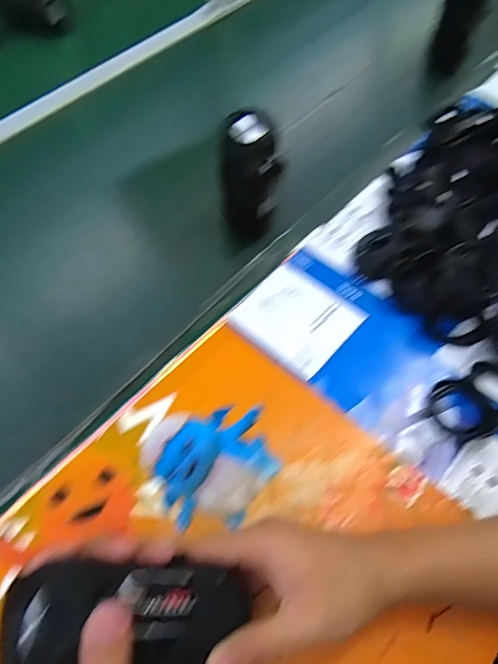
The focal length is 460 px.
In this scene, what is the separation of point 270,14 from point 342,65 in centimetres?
16.2

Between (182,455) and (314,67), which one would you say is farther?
(314,67)

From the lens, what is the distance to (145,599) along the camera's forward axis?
0.892 ft

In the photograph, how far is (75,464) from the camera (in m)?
0.441

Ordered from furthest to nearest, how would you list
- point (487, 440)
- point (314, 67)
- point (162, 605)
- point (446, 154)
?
point (314, 67) > point (446, 154) > point (487, 440) > point (162, 605)

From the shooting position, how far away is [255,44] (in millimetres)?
873

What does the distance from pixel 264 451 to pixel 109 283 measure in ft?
2.376

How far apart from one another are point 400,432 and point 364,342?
4.04 inches

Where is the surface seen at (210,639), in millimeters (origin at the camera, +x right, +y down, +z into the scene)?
(-26, 209, 310)

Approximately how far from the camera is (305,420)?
0.451 meters

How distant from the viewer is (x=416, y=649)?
35.3 centimetres

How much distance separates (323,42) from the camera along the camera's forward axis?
32.50 inches

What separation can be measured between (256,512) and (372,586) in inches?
4.86

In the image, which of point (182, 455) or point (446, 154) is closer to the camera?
point (182, 455)

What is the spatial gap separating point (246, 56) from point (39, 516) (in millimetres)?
869

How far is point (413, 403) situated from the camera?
17.80 inches

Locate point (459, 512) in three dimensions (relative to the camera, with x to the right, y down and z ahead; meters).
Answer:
(0.186, 0.159, 0.403)

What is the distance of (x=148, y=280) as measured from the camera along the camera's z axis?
1.066 meters

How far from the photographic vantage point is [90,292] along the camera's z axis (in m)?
1.027

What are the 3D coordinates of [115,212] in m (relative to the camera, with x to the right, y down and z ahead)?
(-0.296, -0.264, 1.009)

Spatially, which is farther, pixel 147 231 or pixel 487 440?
pixel 147 231

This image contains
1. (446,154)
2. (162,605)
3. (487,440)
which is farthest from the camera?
(446,154)

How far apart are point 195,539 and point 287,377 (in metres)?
0.177
